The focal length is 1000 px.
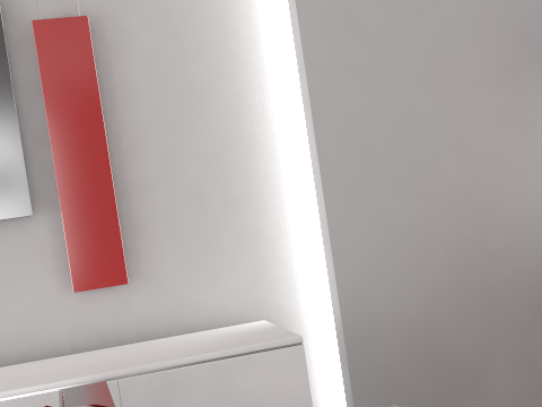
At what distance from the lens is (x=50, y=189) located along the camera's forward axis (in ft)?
12.4

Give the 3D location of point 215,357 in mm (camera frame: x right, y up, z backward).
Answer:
(-177, -491, -3200)

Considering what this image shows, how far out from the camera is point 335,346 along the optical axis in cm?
399

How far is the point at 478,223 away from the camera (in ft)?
12.8

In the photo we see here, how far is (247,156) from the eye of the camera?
3934 mm

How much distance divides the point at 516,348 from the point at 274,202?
113cm

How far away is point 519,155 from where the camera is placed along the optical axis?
3.95 metres

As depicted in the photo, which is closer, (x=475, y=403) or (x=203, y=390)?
(x=203, y=390)

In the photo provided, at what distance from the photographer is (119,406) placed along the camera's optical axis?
3.13 meters

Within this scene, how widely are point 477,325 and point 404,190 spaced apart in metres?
0.61

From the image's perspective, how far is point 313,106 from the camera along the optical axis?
378 centimetres

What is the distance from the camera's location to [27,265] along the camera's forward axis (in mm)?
3752

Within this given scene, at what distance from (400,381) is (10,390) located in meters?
1.49

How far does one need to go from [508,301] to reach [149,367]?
1537 millimetres

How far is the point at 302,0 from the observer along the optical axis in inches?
149

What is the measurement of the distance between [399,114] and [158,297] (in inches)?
45.6

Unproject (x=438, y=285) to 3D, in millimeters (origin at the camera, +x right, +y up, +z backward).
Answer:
(654, -320, -3866)

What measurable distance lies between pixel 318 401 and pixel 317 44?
1.40 m

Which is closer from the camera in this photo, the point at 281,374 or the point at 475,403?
the point at 281,374

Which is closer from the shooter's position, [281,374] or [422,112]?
[281,374]

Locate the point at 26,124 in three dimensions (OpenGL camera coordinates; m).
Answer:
(-0.89, 0.29, -3.77)
